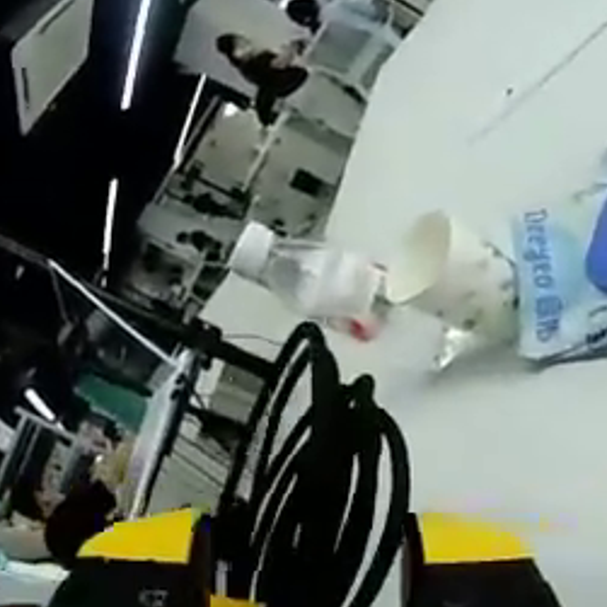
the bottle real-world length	4 inches.
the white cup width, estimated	2 inches.
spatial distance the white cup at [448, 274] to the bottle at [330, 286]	4 inches.
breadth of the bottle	2 inches.
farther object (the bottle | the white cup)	The bottle.
